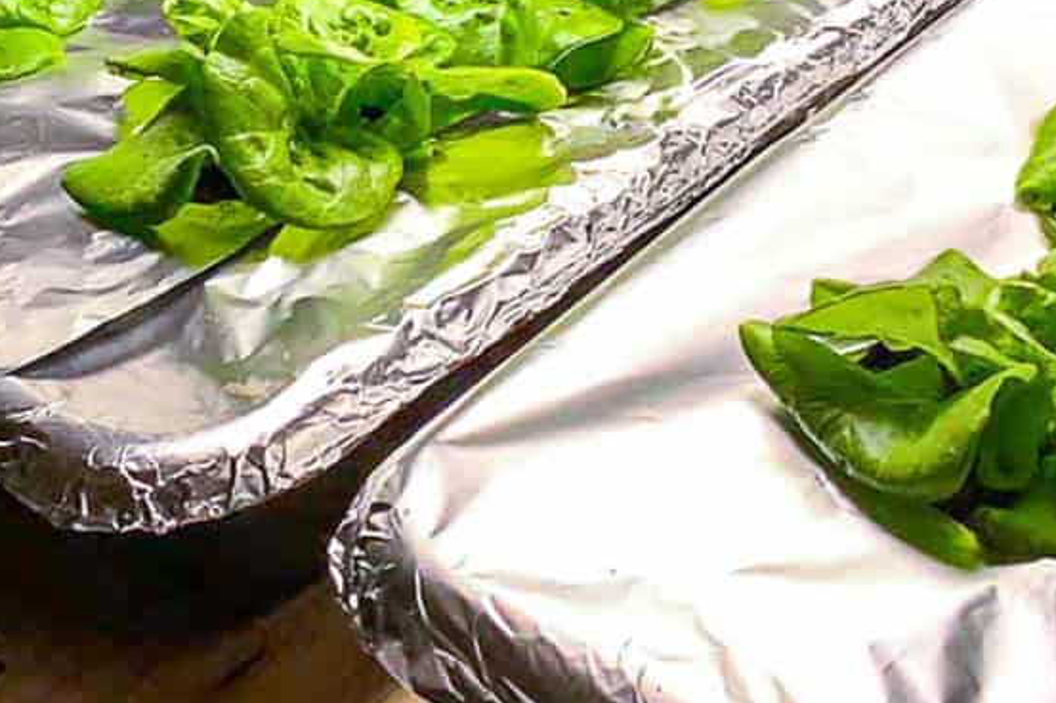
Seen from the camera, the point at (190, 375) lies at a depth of 69 cm.
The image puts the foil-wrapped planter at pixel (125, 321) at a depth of 71 cm.
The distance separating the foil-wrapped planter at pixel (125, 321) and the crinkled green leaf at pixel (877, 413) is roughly 24 cm.
